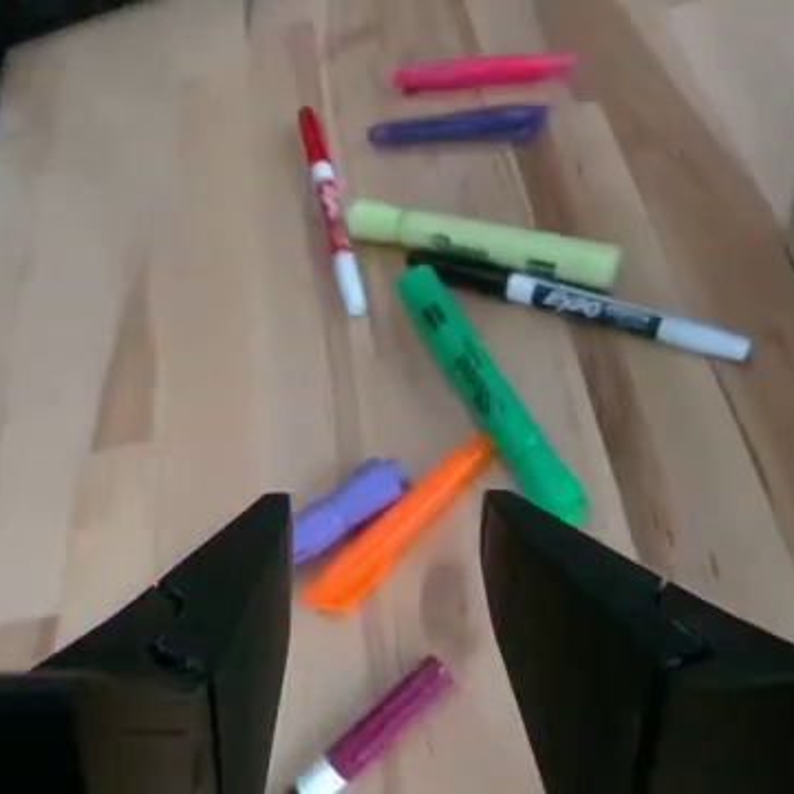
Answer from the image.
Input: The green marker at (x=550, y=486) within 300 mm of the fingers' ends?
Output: Yes.
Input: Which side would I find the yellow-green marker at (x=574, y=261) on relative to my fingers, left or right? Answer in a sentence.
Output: Aligning the TCP with the yellow-green marker at (x=574, y=261) requires a shift to the right.
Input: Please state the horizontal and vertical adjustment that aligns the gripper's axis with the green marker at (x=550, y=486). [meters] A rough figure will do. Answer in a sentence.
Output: It's 0.07 m right and 0.06 m down in the gripper's frame.
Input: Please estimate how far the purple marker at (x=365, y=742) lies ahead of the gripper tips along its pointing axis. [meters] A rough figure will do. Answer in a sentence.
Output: The purple marker at (x=365, y=742) lies ahead of the gripper tips, along the gripper axis, by 0.08 m.
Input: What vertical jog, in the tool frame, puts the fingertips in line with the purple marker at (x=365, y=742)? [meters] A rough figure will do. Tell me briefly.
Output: Move 0.13 m down.
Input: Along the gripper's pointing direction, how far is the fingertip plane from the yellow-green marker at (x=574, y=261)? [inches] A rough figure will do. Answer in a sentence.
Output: In the pointing direction, the distance still to close between the jaws and the yellow-green marker at (x=574, y=261) is 7 in.
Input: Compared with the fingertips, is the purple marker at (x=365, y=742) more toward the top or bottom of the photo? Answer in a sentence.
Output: The purple marker at (x=365, y=742) is nearer the bottom of the photo than the fingertips.
